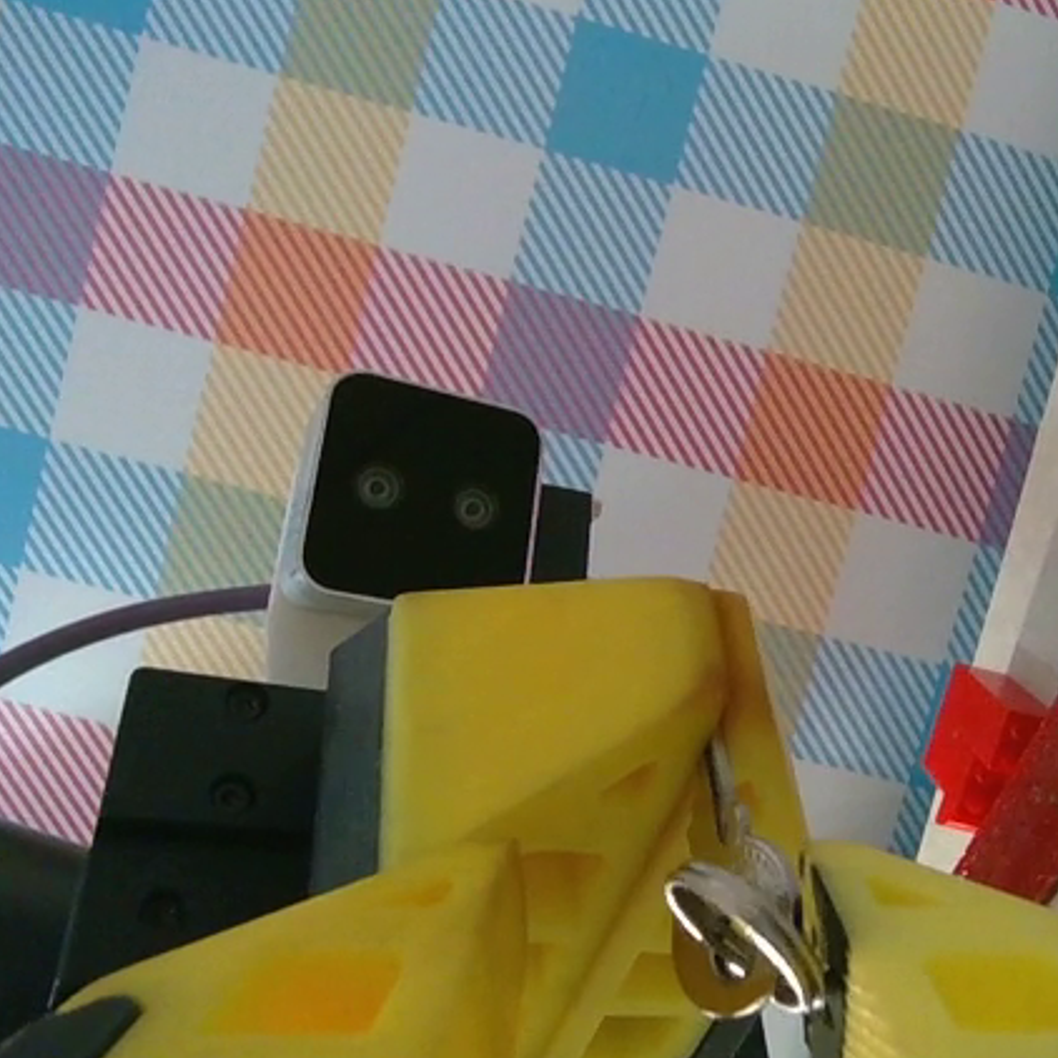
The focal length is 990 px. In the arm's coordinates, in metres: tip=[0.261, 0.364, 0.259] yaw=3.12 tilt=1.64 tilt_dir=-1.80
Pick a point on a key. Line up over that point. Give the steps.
Key: at (730, 943)
Spot straight below the gripper: (658, 888)
Gap right in the image ≈ 0.003 m
Gap up in the image ≈ -0.010 m
Image right, in the arm's axes = (cos(yaw), sin(yaw)) = (cos(3.12), sin(3.12)) = (-1.000, 0.022)
Image up, in the arm's axes = (-sin(yaw), cos(yaw)) = (-0.022, -1.000)
Move = gap right × image right + gap up × image up = 0.003 × (-1.000, 0.022) + (-0.010) × (-0.022, -1.000) = (-0.003, 0.010) m
New position = tip + move = (0.261, 0.364) + (-0.003, 0.010) = (0.258, 0.374) m
Length of the move = √((-0.003)² + 0.010²) = 0.010 m
Lined up to begin with (within 0.02 m)? 0.010 < 0.02, so yes
